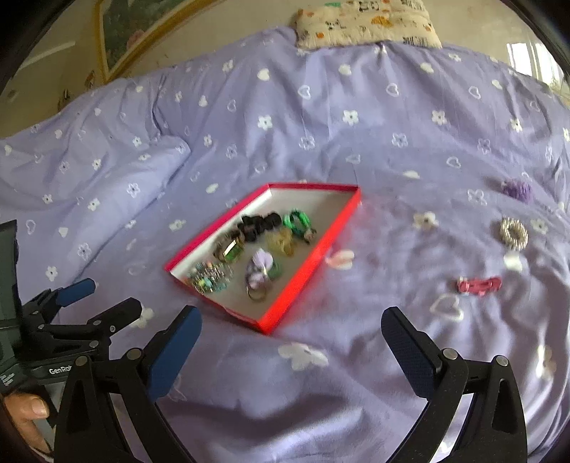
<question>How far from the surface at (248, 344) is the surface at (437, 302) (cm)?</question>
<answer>approximately 18 centimetres</answer>
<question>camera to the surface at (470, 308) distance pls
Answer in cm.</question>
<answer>approximately 16 centimetres</answer>
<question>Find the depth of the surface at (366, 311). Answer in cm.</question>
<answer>approximately 20 centimetres</answer>
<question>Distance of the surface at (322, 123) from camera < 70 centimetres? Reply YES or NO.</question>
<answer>YES</answer>
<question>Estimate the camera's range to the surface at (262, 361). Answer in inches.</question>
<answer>approximately 6 inches</answer>
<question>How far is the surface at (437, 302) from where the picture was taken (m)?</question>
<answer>approximately 0.18 metres</answer>
